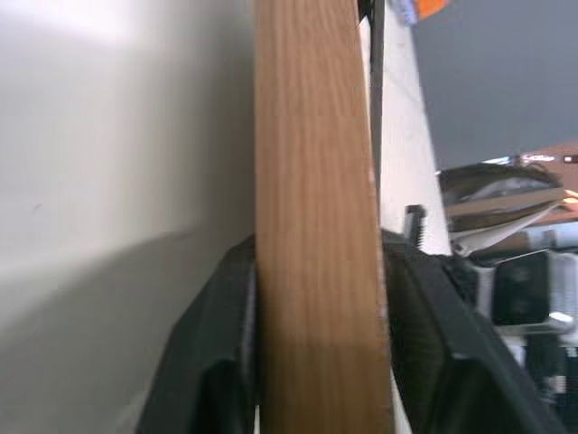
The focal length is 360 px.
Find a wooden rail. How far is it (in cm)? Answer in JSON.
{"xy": [315, 226], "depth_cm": 7.0}
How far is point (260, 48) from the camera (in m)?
0.09
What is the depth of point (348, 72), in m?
0.08
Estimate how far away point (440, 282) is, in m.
0.07
